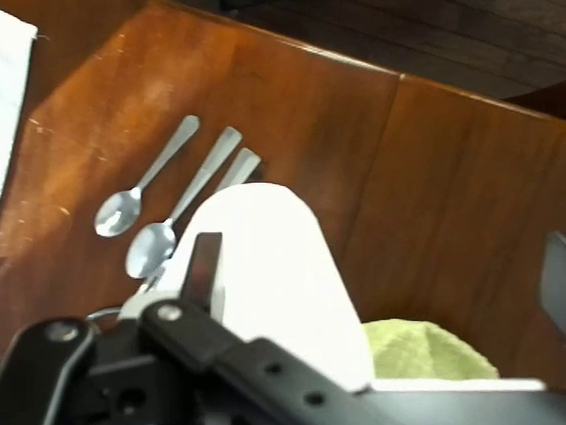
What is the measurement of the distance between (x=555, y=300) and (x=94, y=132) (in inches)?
17.26

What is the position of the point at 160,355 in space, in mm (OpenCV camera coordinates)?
(-23, 27, 112)

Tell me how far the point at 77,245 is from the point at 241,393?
1.586 ft

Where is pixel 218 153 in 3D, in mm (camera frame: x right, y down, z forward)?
(-56, -52, 514)

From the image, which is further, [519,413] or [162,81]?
[162,81]

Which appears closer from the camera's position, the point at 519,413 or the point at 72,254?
the point at 519,413

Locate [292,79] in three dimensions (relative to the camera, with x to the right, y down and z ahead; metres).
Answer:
(0.008, -0.114, 0.502)

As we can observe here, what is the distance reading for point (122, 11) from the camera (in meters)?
0.49

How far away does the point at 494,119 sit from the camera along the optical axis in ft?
1.66

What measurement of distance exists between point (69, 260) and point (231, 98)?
0.21 metres

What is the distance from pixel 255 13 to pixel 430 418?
119.9cm

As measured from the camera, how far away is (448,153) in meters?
0.51

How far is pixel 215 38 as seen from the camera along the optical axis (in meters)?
0.50

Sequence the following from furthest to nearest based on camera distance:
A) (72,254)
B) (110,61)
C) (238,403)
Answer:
1. (72,254)
2. (110,61)
3. (238,403)

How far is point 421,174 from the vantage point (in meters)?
0.52

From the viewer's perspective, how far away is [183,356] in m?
0.10

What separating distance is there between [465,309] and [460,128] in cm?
16.3

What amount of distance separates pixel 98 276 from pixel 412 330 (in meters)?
0.28

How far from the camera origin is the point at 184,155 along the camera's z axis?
0.52 meters

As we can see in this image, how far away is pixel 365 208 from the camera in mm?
523

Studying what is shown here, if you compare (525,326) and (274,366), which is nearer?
(274,366)

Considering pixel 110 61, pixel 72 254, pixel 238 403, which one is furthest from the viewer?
pixel 72 254

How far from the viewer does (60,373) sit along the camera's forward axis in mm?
97
